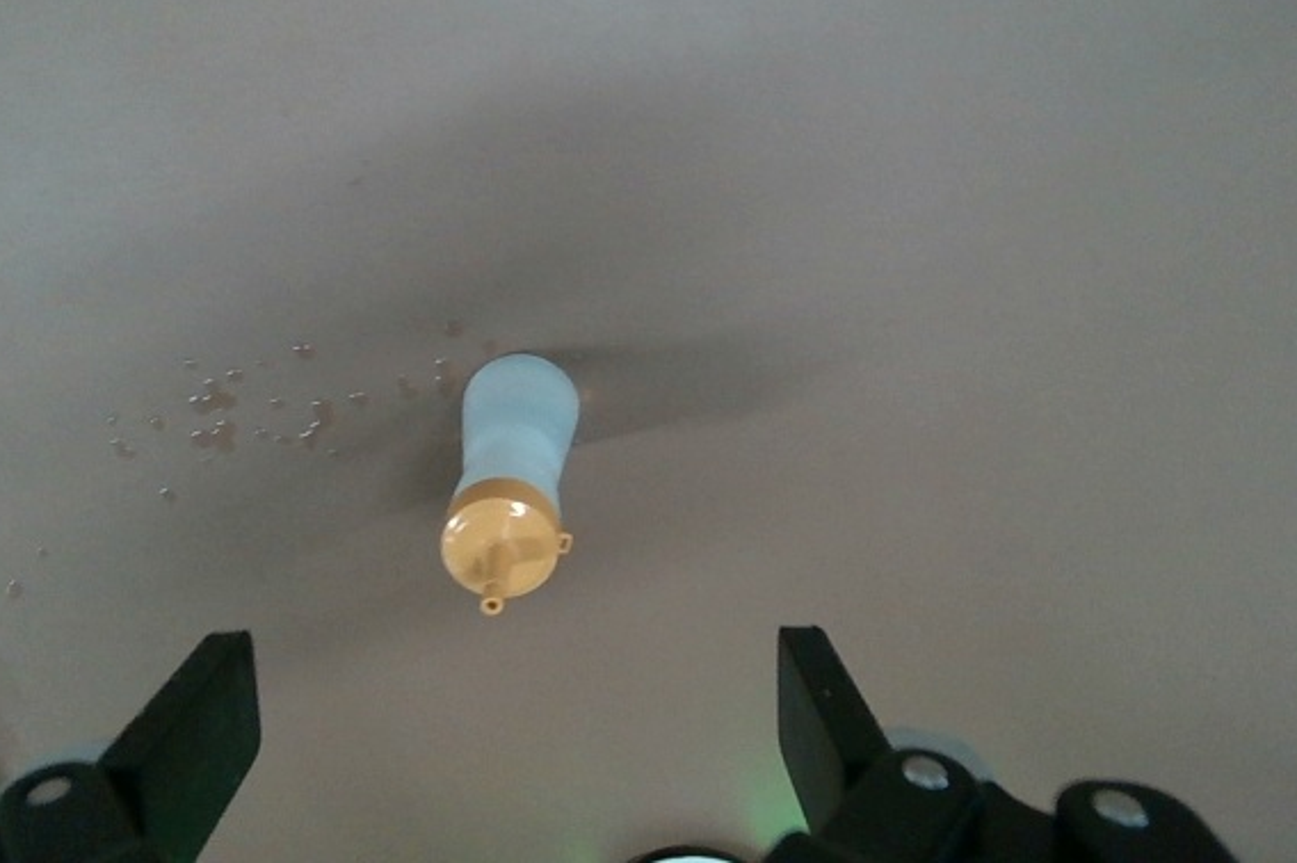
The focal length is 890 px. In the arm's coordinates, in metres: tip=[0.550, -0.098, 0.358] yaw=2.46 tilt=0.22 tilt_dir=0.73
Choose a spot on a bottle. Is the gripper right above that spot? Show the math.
Bottle: at (510, 494)
Going straight down, the gripper lands at: (574, 216)
Error right in the image ≈ -0.025 m
Error up in the image ≈ -0.093 m
Image right, in the arm's axes = (cos(yaw), sin(yaw)) = (cos(2.46), sin(2.46)) = (-0.777, 0.630)
Image up, in the arm's axes = (-sin(yaw), cos(yaw)) = (-0.630, -0.777)
Move = error right × image right + error up × image up = -0.025 × (-0.777, 0.630) + (-0.093) × (-0.630, -0.777) = (0.078, 0.057) m
New position = tip + move = (0.550, -0.098) + (0.078, 0.057) = (0.628, -0.041) m
Length of the move = √(0.078² + 0.057²) = 0.097 m
Lined up (within 0.02 m)? 0.097 ≥ 0.02, so no
